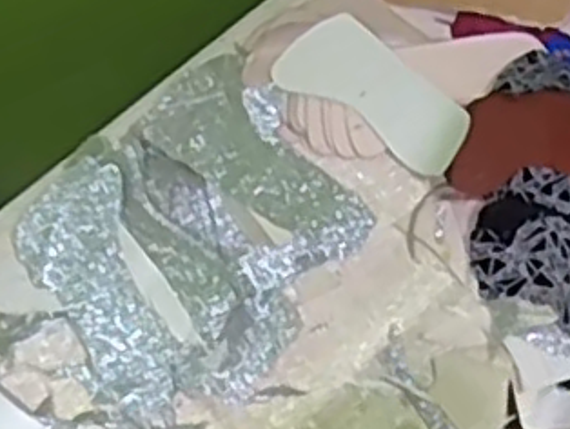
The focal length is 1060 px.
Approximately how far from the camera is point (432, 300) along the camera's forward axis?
729 mm

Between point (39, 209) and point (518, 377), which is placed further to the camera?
point (39, 209)

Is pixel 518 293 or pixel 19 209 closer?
pixel 518 293

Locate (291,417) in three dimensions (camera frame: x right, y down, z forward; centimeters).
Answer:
(0.5, 13.4, 70.6)

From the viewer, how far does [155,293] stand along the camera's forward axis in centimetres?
73.0

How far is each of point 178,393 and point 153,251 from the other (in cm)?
9.9

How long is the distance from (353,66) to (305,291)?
0.173m

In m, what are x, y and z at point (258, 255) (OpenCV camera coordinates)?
(-0.018, 0.028, 0.742)

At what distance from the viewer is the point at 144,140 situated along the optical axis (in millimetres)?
787

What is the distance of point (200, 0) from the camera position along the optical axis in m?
1.508

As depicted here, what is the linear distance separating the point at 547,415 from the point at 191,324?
24.3 centimetres

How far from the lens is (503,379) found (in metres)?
0.698

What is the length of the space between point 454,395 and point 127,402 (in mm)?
220

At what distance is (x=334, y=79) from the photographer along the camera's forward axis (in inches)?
30.93

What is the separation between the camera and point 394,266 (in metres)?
0.746

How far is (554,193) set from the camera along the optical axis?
0.726m

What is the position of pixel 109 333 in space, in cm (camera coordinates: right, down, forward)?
(-11.9, 8.1, 73.8)

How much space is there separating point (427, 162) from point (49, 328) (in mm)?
291

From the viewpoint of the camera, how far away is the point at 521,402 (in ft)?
2.265

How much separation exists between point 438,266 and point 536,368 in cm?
9.8
